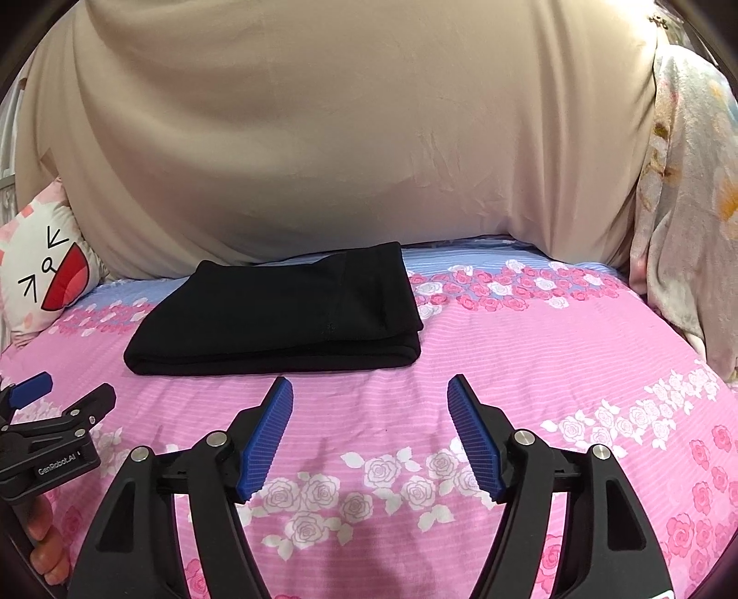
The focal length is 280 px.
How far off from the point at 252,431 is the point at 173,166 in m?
0.419

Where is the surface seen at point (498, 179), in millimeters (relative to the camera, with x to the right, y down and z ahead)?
(193, -194, 368)

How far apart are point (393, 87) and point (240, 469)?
0.384 meters

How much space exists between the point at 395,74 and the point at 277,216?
254 millimetres

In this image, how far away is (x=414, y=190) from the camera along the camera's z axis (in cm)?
36.4

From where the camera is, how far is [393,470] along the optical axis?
0.628ft

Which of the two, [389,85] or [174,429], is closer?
[174,429]

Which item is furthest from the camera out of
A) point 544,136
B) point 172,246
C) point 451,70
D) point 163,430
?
point 172,246

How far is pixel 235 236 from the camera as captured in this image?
409mm

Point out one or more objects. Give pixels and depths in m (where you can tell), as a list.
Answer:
- black pants (276, 309)
- pink flowered bedspread (530, 369): 0.265 m
- beige draped cloth (345, 138): 0.309 m

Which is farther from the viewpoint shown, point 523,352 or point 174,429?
point 523,352

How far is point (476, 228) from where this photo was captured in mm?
425

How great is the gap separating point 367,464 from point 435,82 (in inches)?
16.60

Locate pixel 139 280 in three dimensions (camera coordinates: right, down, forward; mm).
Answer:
(-567, -66, 520)

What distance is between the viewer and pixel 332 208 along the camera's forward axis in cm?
37.3

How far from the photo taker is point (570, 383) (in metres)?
0.244

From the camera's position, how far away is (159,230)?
0.414 meters

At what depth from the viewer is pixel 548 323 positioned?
1.044ft
